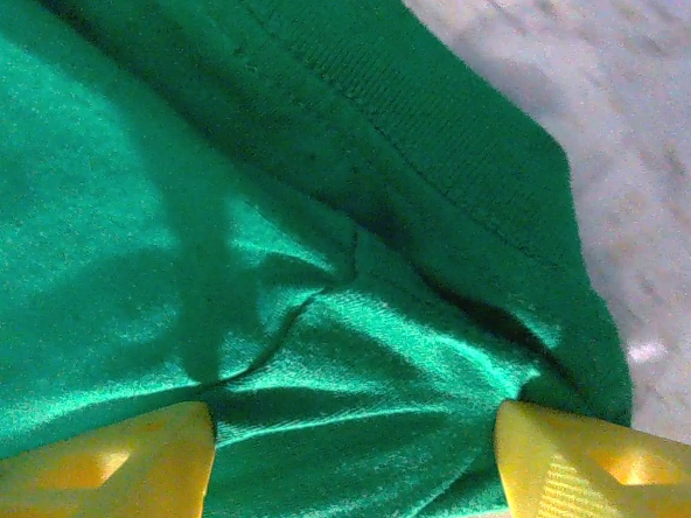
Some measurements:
| the spot at 423,494 depth | 97 millimetres |
| depth at the spot at 140,357 | 95 millimetres |
| d(the spot at 140,357, the spot at 423,494) | 66 millimetres |
| depth reading for the spot at 482,322 | 84 millimetres |
| the spot at 677,132 distance to camera | 74 millimetres |
| camera depth of the spot at 517,399 | 88 millimetres |
| depth of the spot at 426,244 | 83 millimetres |
| the spot at 628,316 depth (from camera) | 83 millimetres |
